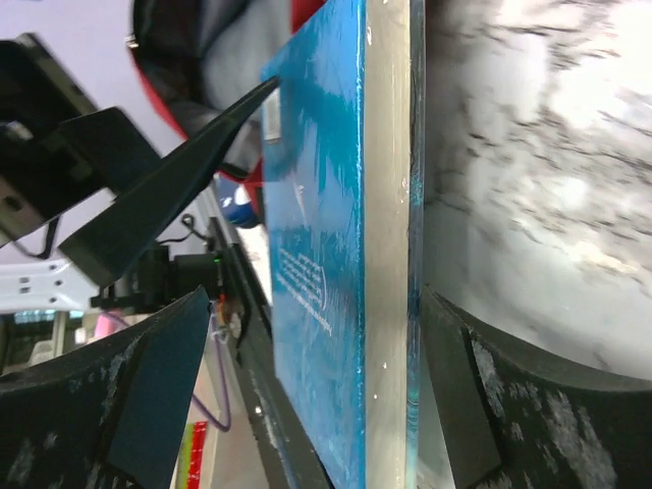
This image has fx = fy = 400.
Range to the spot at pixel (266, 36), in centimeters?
Roughly 28.8 centimeters

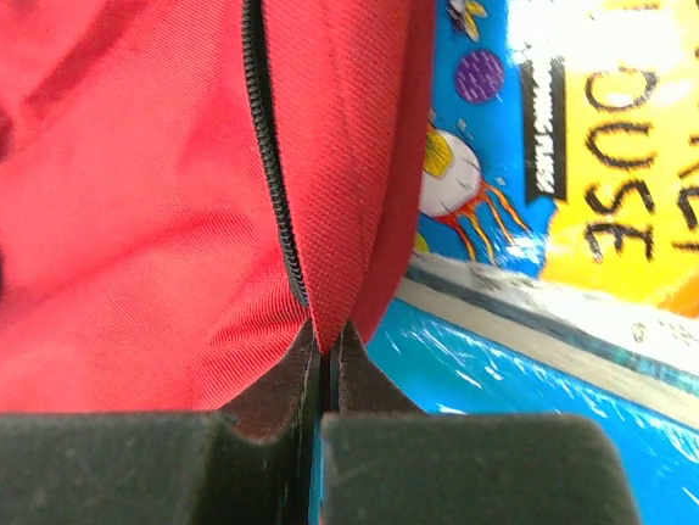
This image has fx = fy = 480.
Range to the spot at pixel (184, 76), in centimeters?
Roughly 19.2 centimeters

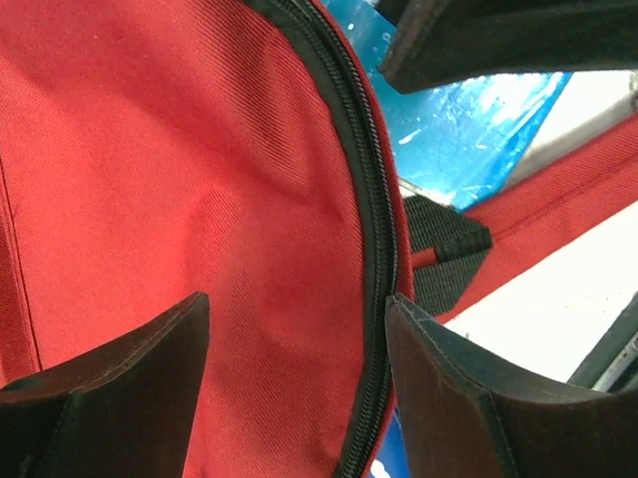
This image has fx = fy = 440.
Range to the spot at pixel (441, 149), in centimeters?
Roughly 19.6 centimeters

